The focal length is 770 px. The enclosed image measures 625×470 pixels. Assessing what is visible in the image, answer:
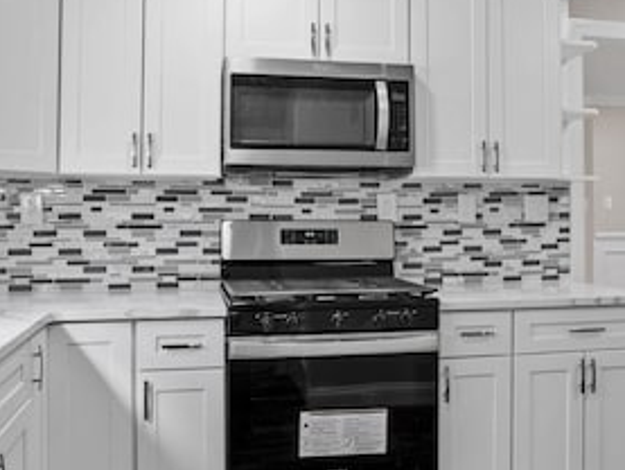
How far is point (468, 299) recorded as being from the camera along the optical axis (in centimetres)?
290

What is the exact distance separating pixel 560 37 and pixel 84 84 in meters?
1.99

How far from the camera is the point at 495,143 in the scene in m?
3.21

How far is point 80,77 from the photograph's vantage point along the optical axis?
2.87 m

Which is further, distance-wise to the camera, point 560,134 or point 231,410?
point 560,134

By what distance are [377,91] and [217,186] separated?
776 millimetres

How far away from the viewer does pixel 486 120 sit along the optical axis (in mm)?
3199

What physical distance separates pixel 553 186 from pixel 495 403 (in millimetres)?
1182

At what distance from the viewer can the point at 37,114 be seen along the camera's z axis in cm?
279

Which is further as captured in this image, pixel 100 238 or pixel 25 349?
pixel 100 238

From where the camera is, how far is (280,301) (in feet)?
8.63

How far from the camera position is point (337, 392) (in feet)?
8.78

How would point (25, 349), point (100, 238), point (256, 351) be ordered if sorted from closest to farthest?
1. point (25, 349)
2. point (256, 351)
3. point (100, 238)

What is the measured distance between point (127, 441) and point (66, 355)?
353 millimetres

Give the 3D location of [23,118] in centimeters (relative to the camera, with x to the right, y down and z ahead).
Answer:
(-102, -41, 276)

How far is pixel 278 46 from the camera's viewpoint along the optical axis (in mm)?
3021

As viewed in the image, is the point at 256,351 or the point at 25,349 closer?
the point at 25,349

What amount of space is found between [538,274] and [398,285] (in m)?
0.95

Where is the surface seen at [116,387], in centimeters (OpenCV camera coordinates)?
(-65, 51, 260)

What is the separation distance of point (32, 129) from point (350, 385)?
145 cm

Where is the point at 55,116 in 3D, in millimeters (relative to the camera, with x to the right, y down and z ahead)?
(-937, -433, 2840)

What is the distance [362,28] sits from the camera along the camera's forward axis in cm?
309

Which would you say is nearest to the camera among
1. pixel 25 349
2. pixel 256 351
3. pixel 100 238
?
pixel 25 349
